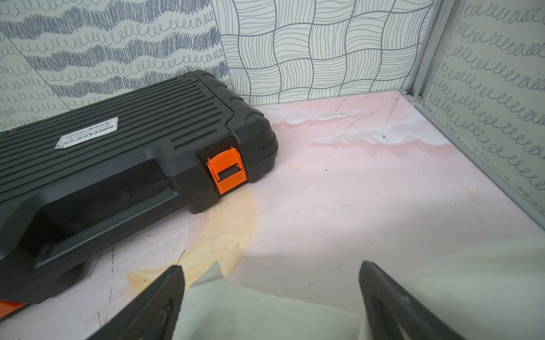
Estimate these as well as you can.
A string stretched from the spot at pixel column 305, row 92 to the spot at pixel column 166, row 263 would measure 0.39 metres.
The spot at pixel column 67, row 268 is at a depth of 0.17 metres.
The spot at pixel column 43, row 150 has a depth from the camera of 0.23 metres.
